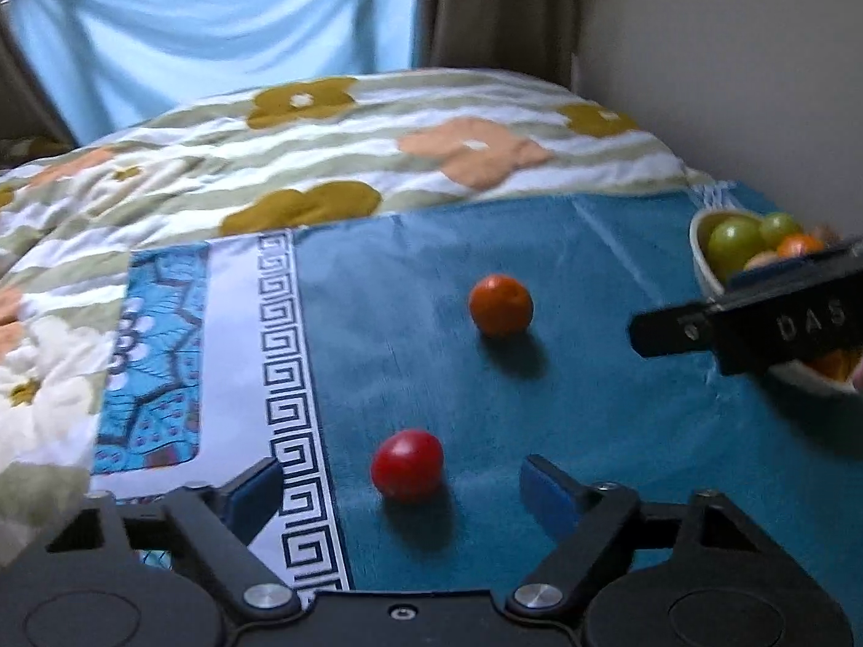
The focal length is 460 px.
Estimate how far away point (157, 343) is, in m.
0.258
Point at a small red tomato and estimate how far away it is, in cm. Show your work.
Pixel: (407, 464)
Endpoints: (407, 429), (407, 503)
Span in pixels = 503 − 429 = 74 px
Real span ≈ 3.2 cm
Depth = focal length × real span / span in pixels = 460 × 3.2 / 74 = 19.9 cm
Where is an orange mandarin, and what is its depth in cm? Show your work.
Pixel: (501, 305)
Endpoints: (490, 275), (511, 337)
Span in pixels = √((511 − 490)² + (337 − 275)²) = 65 px
Real span ≈ 3.6 cm
Depth = focal length × real span / span in pixels = 460 × 3.6 / 65 = 25.5 cm
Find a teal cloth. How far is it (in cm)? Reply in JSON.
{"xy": [627, 426], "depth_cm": 22.2}
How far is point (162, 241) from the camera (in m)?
0.655
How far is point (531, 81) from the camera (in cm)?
111.1
